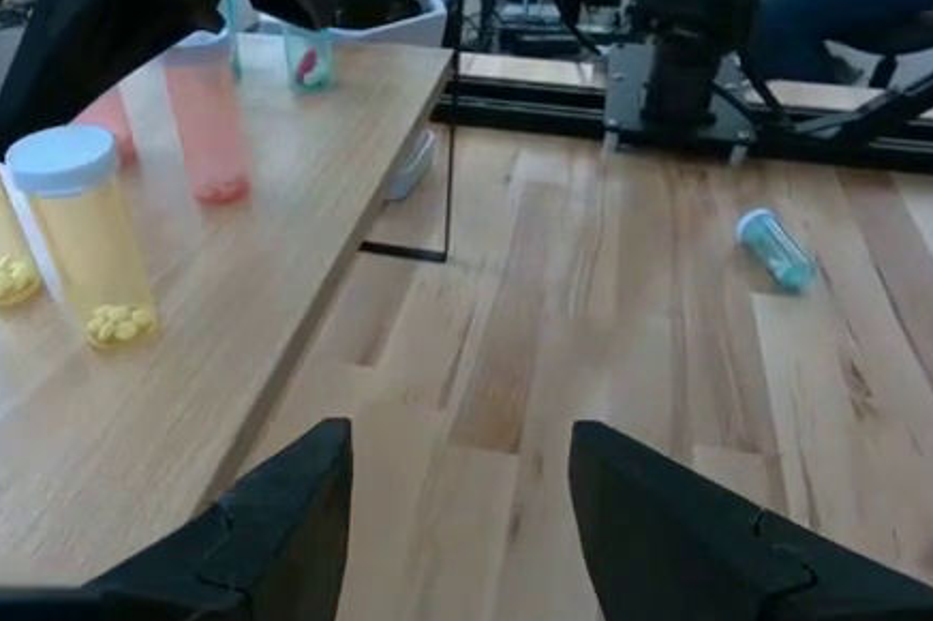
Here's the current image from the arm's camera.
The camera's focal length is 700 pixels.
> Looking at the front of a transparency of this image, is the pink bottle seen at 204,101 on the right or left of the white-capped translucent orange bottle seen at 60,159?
right
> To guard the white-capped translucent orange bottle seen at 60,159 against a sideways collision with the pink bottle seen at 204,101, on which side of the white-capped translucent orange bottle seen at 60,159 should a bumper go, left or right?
right
